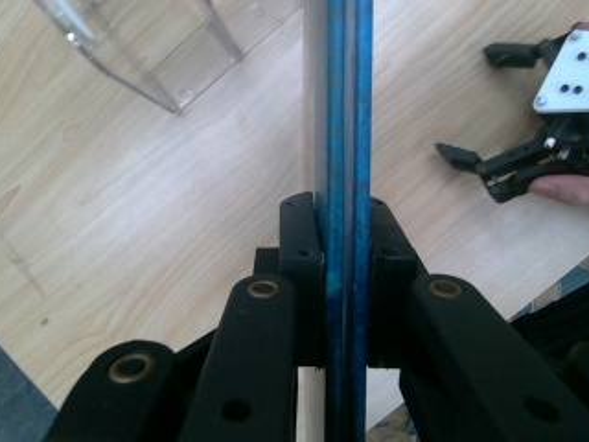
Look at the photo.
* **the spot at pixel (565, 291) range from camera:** 411 mm
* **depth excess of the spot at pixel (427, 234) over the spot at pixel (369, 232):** 295 mm
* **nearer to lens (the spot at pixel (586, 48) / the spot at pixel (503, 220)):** The spot at pixel (586, 48)
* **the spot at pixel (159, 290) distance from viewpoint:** 386 mm
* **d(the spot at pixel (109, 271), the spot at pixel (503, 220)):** 378 mm
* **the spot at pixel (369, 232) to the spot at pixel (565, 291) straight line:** 431 mm
